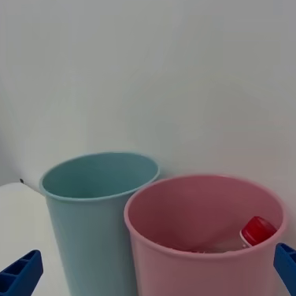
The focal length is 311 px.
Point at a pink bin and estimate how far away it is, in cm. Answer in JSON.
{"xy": [207, 293], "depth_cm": 26.5}
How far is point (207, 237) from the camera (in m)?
0.41
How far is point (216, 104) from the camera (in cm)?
38.7
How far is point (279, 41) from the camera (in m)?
0.31
